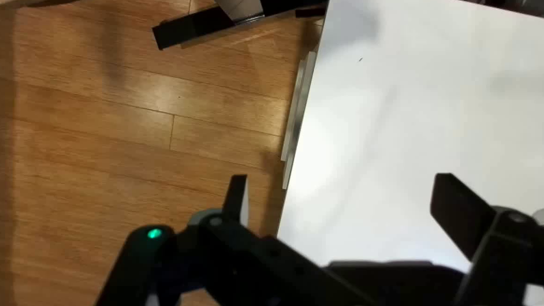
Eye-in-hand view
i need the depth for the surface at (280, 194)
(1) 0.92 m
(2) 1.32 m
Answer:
(2) 1.32 m
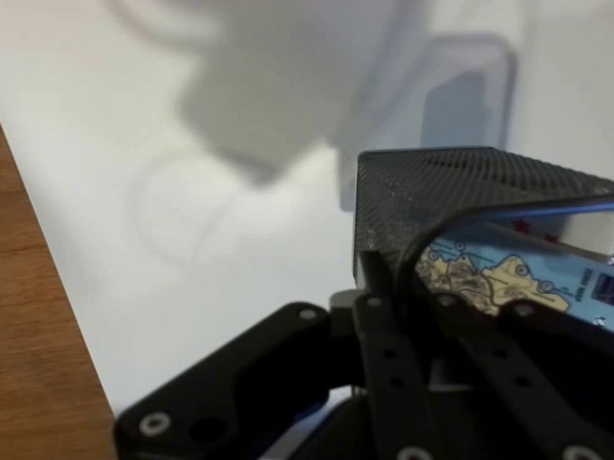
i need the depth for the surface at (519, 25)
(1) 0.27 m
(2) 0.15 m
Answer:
(1) 0.27 m
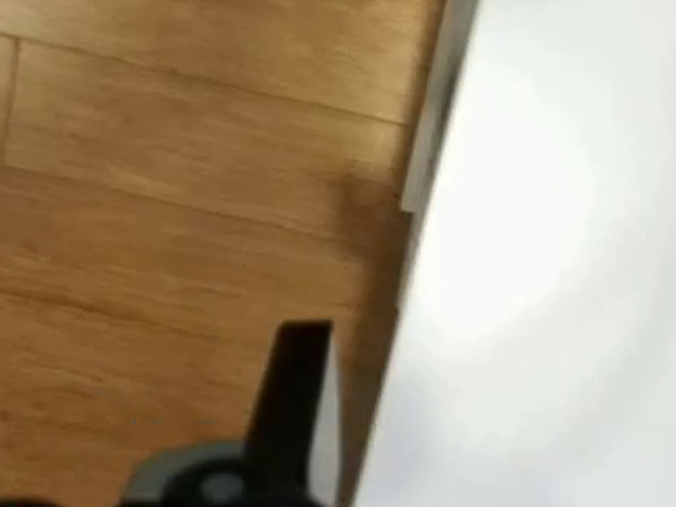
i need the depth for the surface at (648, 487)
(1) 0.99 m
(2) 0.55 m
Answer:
(2) 0.55 m
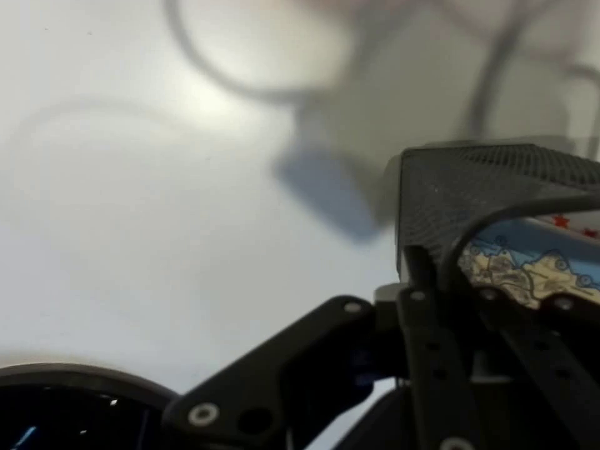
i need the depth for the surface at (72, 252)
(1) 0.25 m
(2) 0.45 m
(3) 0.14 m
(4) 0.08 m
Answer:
(1) 0.25 m
